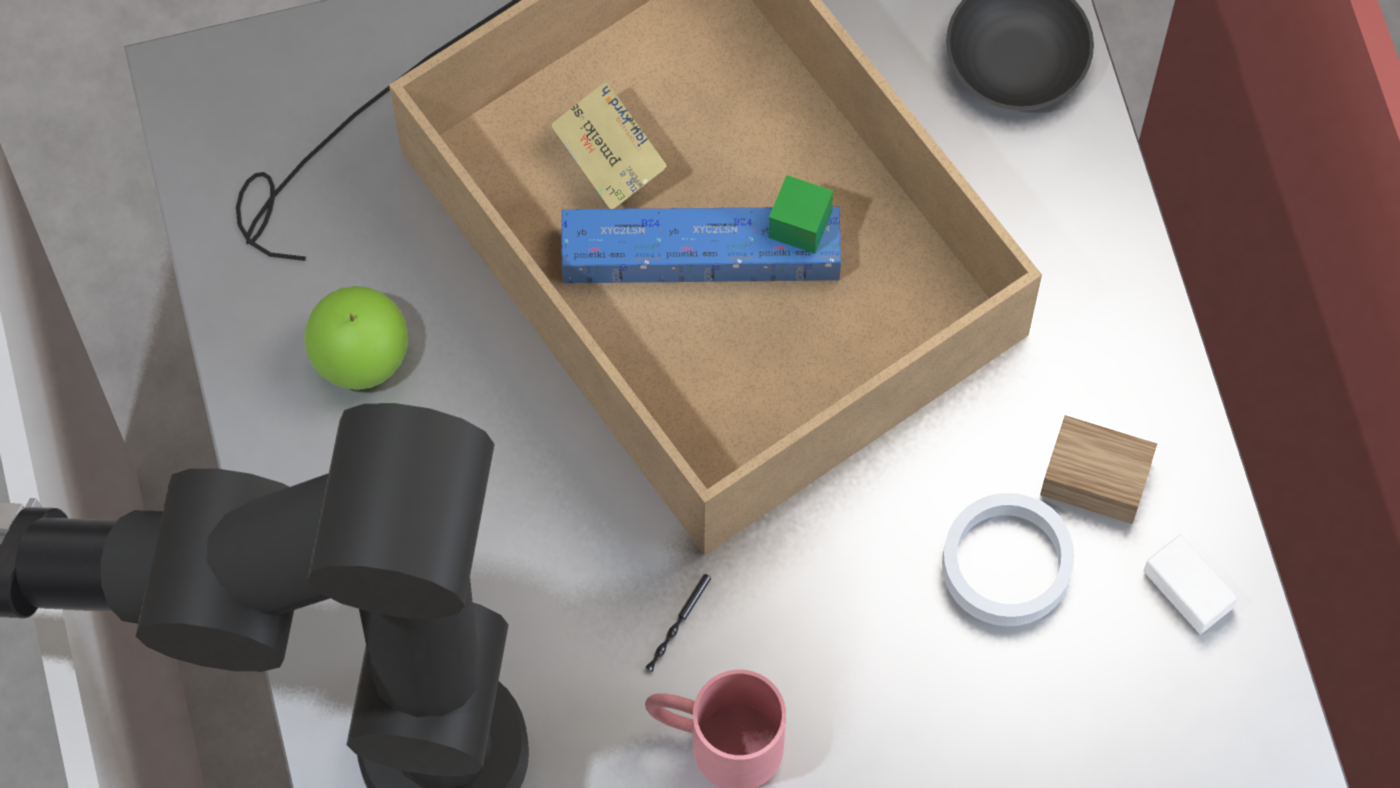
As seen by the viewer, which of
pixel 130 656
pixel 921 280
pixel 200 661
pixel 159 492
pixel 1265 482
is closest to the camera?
pixel 200 661

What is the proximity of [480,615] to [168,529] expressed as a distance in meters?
0.291

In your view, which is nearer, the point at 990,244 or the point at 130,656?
the point at 990,244

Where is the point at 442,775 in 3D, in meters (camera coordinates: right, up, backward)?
(-0.176, -0.261, -2.622)

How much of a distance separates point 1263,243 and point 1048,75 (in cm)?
43.3

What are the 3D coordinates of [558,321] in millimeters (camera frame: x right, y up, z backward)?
(-103, 53, -2789)

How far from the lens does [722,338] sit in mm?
2881

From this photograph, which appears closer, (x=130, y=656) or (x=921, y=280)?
(x=921, y=280)

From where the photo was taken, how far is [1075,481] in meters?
2.802

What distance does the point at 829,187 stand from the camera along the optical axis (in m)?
2.924

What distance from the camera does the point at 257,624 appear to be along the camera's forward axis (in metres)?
2.336

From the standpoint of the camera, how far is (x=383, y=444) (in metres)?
2.224

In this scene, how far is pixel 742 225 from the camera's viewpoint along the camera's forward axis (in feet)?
9.429

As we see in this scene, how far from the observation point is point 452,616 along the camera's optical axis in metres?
2.369

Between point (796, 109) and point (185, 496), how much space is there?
2.490ft

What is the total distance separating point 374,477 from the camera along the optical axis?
2217 millimetres

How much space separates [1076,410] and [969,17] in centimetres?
32.6
